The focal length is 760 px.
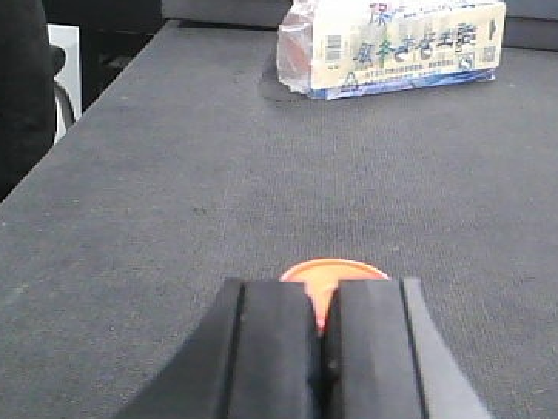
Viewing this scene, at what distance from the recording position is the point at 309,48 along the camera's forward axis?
0.676m

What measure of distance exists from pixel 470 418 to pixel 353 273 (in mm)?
313

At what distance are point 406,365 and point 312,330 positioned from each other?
0.041 ft

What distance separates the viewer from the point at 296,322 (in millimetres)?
96

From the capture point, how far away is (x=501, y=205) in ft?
1.721

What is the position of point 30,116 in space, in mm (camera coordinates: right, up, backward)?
(-333, 126, -1027)

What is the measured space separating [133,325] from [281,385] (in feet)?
1.009

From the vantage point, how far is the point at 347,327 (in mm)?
96

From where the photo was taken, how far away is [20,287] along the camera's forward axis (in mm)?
409

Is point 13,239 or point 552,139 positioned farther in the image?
point 552,139

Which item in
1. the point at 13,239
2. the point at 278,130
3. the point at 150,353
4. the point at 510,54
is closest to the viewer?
the point at 150,353

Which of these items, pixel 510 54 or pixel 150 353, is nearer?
pixel 150 353

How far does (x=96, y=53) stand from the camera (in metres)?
1.267

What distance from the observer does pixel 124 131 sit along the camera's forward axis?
2.003 feet

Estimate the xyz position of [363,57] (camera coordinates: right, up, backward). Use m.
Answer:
(0.078, 0.141, -0.694)

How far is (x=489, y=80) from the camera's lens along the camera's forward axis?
2.577 feet

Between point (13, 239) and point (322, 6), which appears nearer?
point (13, 239)

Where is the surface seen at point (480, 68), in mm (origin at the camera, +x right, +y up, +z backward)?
(207, 144, -766)

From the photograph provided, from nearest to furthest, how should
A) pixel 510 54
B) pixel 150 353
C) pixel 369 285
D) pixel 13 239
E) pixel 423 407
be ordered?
pixel 423 407 < pixel 369 285 < pixel 150 353 < pixel 13 239 < pixel 510 54

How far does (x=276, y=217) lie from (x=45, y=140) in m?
0.661

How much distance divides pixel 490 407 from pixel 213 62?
0.534 m

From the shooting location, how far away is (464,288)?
16.86 inches

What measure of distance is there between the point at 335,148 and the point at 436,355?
51.0cm
